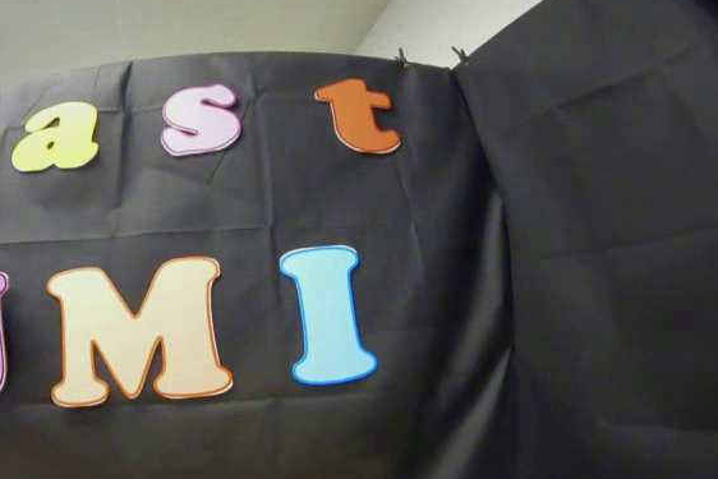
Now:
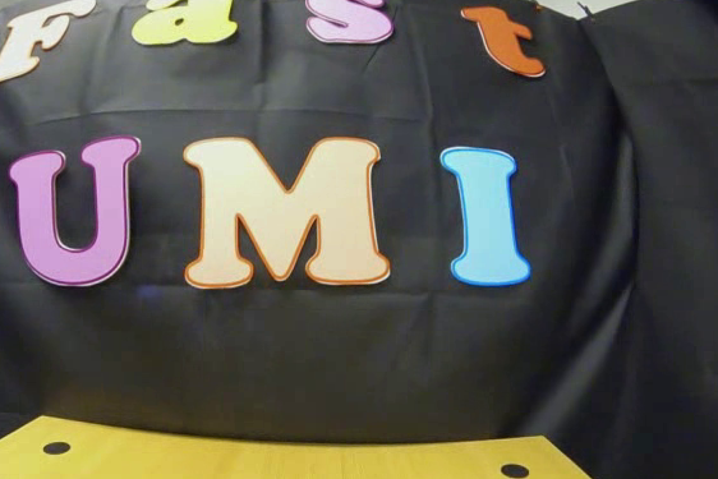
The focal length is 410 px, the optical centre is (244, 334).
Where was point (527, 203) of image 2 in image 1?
[370, 294]
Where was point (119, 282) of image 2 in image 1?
[3, 401]
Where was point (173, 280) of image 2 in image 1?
[44, 399]
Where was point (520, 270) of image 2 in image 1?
[365, 363]
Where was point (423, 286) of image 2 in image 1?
[267, 392]
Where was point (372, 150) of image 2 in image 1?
[212, 266]
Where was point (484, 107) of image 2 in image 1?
[329, 199]
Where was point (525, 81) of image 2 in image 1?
[377, 159]
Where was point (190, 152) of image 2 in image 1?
[53, 284]
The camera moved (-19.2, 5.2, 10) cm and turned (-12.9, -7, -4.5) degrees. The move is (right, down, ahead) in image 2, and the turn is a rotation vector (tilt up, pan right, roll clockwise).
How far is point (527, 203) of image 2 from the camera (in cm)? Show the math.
In image 1: (370, 294)
Lens distortion: too large to triangulate
Depth: about 65.6 cm
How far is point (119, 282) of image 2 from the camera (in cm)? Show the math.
In image 1: (3, 401)
Lens distortion: too large to triangulate
Depth: about 75.0 cm
